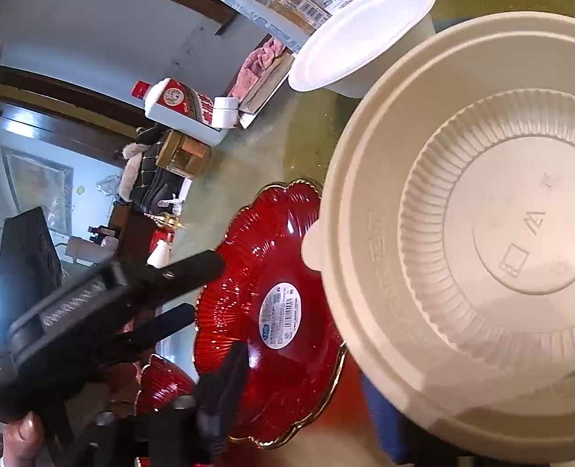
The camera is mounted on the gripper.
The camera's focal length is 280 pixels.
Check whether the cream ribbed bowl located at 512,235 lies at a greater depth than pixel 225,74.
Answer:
No.
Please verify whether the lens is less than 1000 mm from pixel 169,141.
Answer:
Yes.
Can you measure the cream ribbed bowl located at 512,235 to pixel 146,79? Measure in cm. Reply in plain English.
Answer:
As the crow flies, the cream ribbed bowl located at 512,235 to pixel 146,79 is 203.1 cm.
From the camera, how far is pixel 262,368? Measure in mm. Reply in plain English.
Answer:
Measured from the camera, pixel 262,368 is 167 mm away.
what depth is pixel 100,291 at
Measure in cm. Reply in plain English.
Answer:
From the viewpoint of this photo, pixel 100,291 is 9.9 cm away.
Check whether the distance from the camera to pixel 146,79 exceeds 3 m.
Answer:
No.
